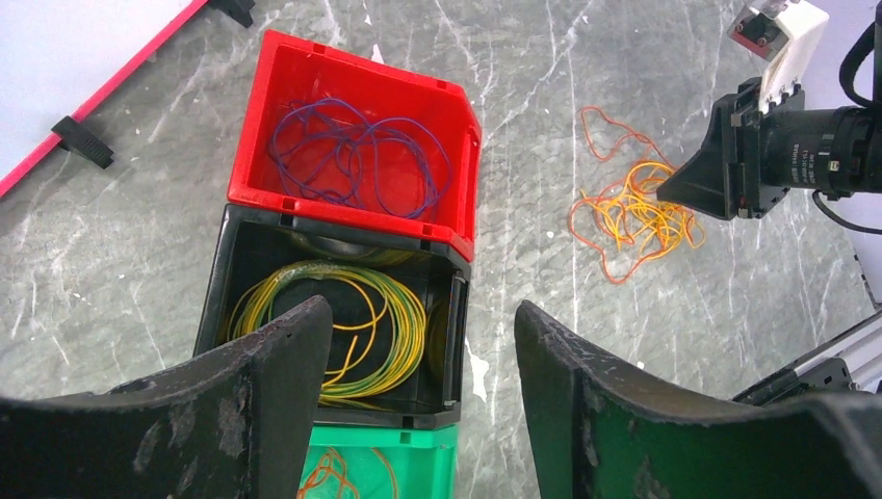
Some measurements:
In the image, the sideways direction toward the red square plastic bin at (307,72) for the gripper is left.
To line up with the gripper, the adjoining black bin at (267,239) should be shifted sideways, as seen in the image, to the right.
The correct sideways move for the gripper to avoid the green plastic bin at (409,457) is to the right.
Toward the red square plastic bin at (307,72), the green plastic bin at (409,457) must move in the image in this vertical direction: up.
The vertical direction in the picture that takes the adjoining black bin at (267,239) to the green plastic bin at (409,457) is down.
